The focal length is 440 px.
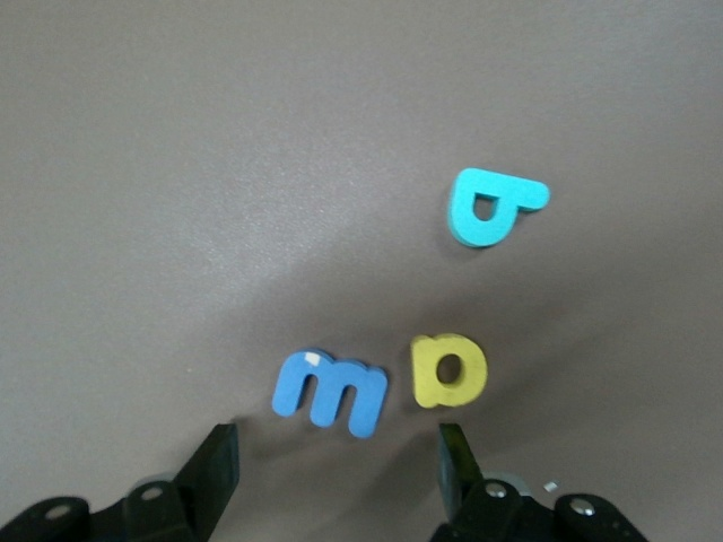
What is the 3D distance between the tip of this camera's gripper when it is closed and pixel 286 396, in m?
0.029

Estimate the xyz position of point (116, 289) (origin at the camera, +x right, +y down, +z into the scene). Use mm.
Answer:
(-90, 5, 158)

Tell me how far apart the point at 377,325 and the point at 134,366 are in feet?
0.294

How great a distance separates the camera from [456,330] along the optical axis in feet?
0.519

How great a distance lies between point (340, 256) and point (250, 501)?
9.5cm

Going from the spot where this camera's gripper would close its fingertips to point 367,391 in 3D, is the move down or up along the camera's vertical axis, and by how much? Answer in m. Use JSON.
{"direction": "up", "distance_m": 0.022}

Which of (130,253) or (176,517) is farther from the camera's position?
(130,253)

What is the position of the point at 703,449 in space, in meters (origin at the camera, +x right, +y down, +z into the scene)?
(0.123, 0.064, 0.158)

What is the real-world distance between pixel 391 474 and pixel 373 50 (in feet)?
0.504

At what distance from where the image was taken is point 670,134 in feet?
0.514

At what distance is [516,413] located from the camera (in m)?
0.159

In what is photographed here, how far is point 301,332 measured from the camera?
6.22 inches

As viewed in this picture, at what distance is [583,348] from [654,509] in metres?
0.065

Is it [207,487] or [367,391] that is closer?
[207,487]

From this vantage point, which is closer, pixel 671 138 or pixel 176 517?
pixel 176 517

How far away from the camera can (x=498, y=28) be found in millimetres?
156

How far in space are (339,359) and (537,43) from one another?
134 mm

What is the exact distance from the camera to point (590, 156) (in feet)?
0.515

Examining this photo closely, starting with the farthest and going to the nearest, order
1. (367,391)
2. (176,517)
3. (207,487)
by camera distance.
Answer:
1. (367,391)
2. (207,487)
3. (176,517)

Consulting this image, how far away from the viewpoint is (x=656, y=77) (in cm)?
15.6

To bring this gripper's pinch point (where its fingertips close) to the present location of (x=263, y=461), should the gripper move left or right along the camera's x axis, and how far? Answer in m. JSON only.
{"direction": "left", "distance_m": 0.027}

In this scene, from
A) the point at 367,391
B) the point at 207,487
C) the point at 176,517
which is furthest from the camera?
the point at 367,391

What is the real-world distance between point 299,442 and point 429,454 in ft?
0.156

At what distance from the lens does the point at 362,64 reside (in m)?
0.156

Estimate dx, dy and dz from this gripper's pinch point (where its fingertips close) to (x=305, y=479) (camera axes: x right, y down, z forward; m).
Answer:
(-0.011, 0.012, -0.005)

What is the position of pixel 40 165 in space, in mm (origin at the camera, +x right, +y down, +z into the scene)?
(-118, -40, 157)

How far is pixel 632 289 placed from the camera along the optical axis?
6.21 inches
